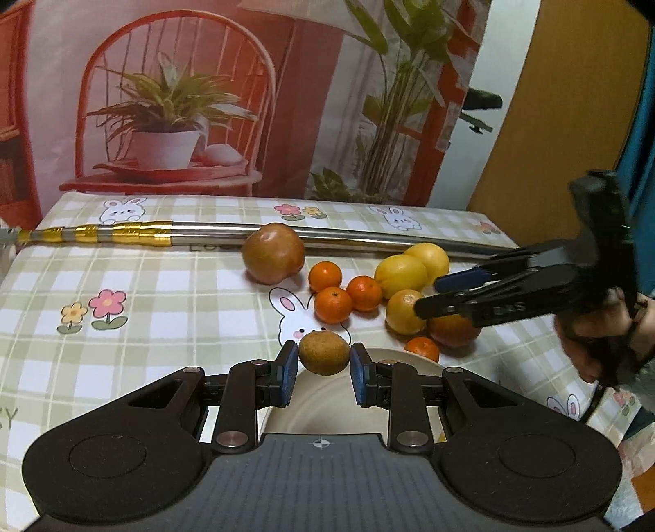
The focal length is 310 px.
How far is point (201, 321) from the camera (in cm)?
26.9
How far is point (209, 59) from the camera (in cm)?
44.0
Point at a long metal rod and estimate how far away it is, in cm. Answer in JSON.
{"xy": [139, 233], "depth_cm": 31.6}
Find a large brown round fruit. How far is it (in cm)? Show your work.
Location: (274, 252)
Edge pixels: (245, 267), (300, 239)
Size in the image = √((300 - 245)² + (267 - 239)²) = 62 px
True size ≈ 6.3 cm
Depth = focal length · true size / size in the image = 310 · 6.3 / 62 = 31.5 cm
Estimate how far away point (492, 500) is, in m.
0.04
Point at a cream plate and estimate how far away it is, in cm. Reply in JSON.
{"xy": [324, 407], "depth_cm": 22.4}
